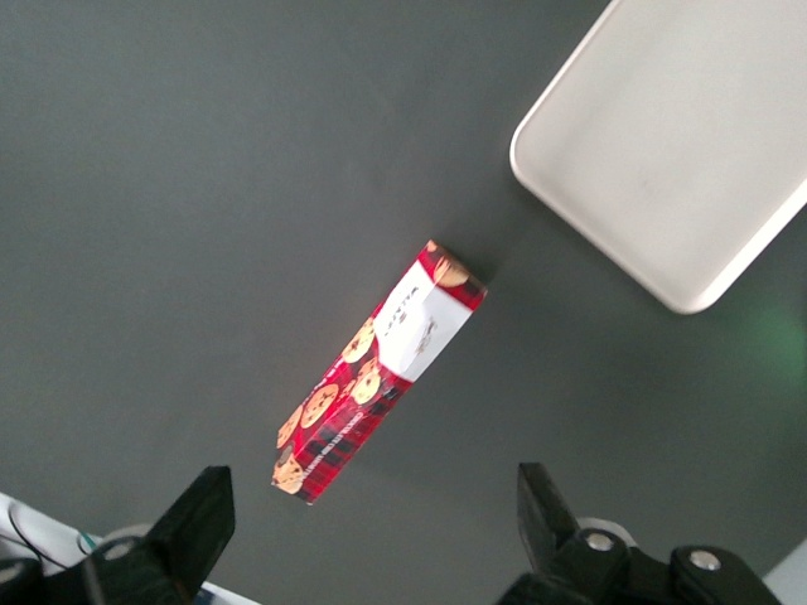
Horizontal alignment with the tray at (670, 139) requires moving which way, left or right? right
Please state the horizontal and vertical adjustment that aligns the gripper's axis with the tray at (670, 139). The gripper should go 25.3 centimeters right and 15.8 centimeters up.
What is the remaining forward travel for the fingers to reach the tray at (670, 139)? I'd say 30.7 centimeters.
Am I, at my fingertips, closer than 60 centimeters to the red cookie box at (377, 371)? Yep.
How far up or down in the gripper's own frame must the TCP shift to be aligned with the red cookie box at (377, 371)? Shift 3.7 centimeters down.
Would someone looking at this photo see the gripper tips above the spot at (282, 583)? Yep.
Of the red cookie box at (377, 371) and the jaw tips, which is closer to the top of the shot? The red cookie box at (377, 371) is nearer the top of the shot than the jaw tips.
